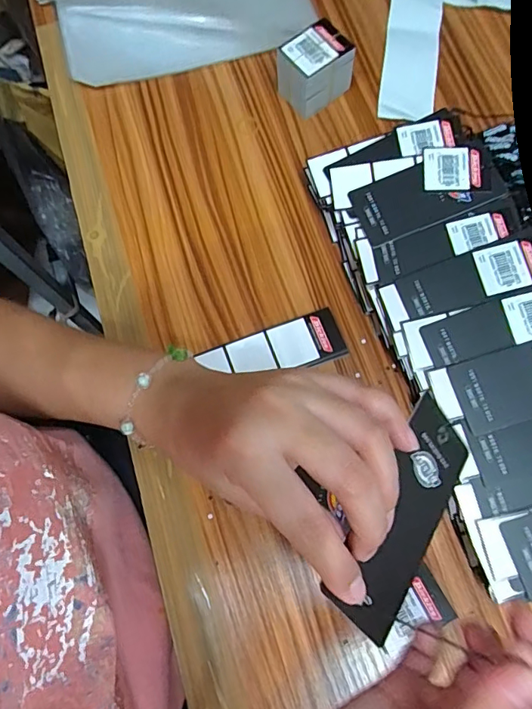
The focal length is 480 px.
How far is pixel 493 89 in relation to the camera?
43.4cm

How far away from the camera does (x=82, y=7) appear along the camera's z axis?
44.5 centimetres

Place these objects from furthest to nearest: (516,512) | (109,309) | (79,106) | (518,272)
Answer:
(79,106), (109,309), (518,272), (516,512)

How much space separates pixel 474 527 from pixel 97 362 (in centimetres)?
25.6

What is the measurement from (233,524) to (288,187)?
27.3 cm

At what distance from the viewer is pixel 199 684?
31.0cm

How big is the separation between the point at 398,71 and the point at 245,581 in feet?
1.461

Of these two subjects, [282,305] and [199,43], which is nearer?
[282,305]

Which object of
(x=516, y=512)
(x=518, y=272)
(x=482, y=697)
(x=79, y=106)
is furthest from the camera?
(x=79, y=106)

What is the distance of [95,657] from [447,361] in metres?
0.272

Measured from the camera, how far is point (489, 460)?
12.48 inches

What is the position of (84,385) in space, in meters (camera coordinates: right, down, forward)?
(-0.098, 0.016, 0.259)

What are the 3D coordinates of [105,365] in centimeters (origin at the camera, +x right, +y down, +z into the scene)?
(-8.8, 0.6, 26.4)

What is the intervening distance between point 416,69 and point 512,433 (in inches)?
13.09

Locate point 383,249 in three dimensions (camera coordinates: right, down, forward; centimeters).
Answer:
(8.7, -7.8, 35.8)

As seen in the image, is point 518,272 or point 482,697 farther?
point 518,272

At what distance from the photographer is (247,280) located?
0.387 meters

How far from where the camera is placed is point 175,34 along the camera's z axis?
1.491 feet

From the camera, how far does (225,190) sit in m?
0.408

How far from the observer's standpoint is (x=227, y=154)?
1.369 feet

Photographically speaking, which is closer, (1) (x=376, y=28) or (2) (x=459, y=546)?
(2) (x=459, y=546)

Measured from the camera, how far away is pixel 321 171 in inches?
14.83

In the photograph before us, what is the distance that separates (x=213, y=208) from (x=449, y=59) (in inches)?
10.41
